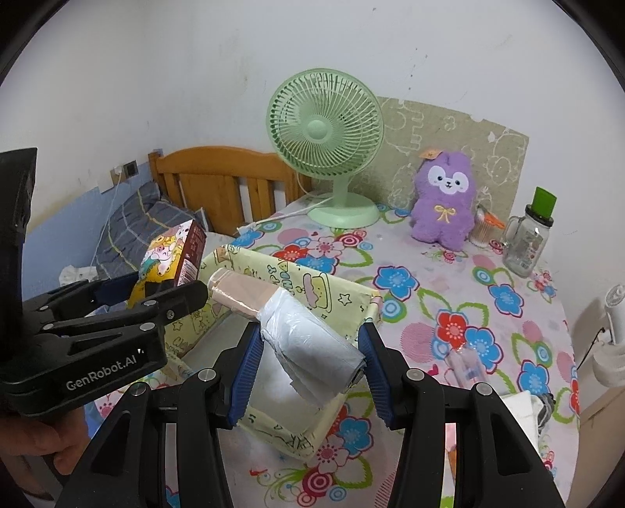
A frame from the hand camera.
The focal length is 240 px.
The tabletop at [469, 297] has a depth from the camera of 33.3 centimeters.
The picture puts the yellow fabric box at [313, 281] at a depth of 24.2 centimeters.
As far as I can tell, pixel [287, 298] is 12.1 centimeters from the camera.
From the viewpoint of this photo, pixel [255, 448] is 18.1 centimeters away.
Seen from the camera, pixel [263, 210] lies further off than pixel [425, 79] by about 43.4 centimeters.
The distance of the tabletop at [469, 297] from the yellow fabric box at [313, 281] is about 27.8 centimeters.
